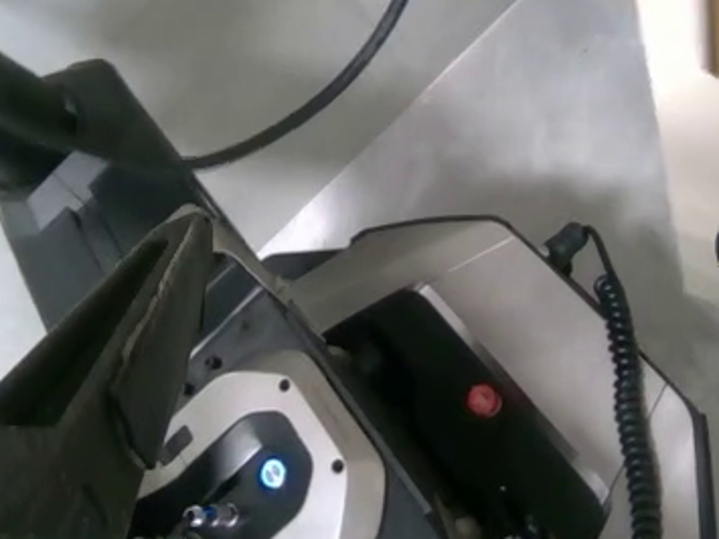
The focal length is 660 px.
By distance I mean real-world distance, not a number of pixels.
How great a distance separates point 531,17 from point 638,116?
0.228 meters

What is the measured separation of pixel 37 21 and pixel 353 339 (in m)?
0.457

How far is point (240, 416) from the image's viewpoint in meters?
0.571

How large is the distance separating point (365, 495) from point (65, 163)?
14.88 inches

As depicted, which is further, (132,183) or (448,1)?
(448,1)

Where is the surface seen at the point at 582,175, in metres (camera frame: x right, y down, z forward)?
(0.288, -0.121, 0.826)

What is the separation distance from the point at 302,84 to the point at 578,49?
0.377 m

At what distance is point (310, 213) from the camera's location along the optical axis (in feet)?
3.444

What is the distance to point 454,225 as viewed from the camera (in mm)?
745

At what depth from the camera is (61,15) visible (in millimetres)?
688

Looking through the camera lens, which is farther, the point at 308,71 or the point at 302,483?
the point at 308,71

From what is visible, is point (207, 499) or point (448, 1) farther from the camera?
point (448, 1)

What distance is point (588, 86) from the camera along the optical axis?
852mm

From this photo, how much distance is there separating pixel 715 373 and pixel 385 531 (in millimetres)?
412

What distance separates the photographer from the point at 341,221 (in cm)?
101.7

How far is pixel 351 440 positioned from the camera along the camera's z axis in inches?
21.35

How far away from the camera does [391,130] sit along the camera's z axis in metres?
0.998

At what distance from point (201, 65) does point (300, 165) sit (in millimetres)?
226

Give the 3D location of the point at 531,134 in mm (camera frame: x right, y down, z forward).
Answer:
(236, -184, 877)

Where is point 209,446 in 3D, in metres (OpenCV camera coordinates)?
(-0.123, 0.148, 0.573)

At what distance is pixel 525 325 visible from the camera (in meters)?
0.727
